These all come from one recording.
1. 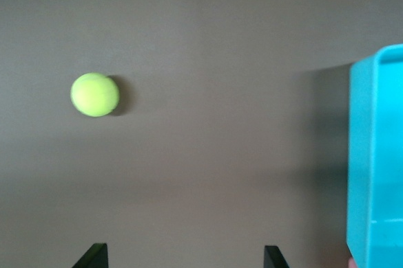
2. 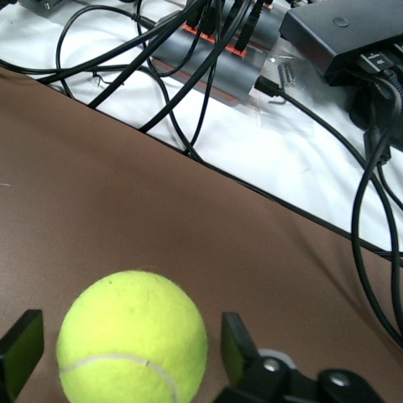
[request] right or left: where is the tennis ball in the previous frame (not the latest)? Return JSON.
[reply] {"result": "left"}
